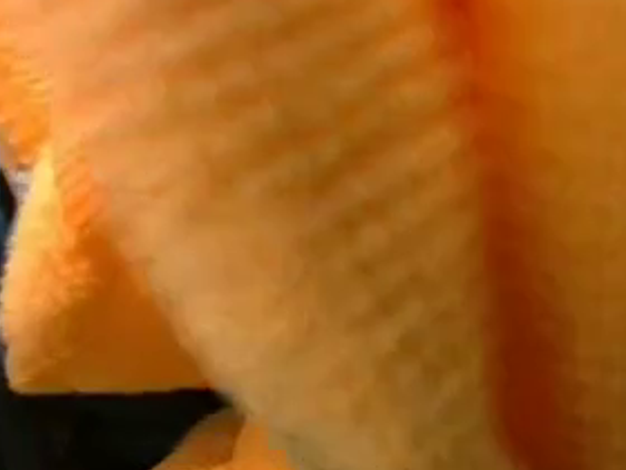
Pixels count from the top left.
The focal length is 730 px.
[request] Need depth of the spot at (535, 296) from the camera. Round it. Write numbers in words.
[reply] Six centimetres
[request] Need depth of the spot at (454, 269) from the camera. Round it. Write numbers in words.
[reply] Six centimetres
[request] Need depth of the spot at (430, 207) from the camera. Round it. Write numbers in words.
[reply] Six centimetres
[request] Need depth of the spot at (242, 374) from the camera. Round it. Write numbers in words.
[reply] Six centimetres
